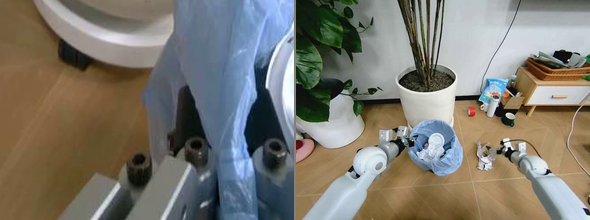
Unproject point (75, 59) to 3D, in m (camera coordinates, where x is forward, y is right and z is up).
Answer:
(0.510, -0.119, 0.066)

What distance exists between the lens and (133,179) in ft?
0.314

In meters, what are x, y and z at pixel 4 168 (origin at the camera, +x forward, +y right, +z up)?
(0.466, -0.206, -0.063)

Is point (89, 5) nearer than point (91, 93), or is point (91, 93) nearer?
point (89, 5)

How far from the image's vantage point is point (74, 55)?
1.652 ft

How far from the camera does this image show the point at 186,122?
4.45 inches

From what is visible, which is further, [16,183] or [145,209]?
[16,183]

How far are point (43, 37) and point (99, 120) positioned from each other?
0.526ft

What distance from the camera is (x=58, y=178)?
465 mm

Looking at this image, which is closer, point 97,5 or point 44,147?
point 97,5

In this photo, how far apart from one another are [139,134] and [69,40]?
0.158 m

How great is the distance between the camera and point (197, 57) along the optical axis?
105 millimetres

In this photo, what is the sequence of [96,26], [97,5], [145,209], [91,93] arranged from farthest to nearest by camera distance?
[91,93] > [96,26] > [97,5] > [145,209]

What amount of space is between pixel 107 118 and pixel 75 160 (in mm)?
70

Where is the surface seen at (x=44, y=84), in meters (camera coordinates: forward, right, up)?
(0.513, -0.169, 0.033)

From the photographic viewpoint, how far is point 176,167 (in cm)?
8.4

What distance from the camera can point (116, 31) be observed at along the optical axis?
1.406 ft

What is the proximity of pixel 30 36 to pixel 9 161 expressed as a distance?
172 mm

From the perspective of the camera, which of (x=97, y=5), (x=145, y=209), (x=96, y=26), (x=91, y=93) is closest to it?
(x=145, y=209)

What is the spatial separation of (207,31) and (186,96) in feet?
0.087

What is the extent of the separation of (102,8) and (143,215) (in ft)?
1.120

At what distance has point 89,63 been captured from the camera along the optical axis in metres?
0.527

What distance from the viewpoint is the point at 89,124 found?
49.5cm
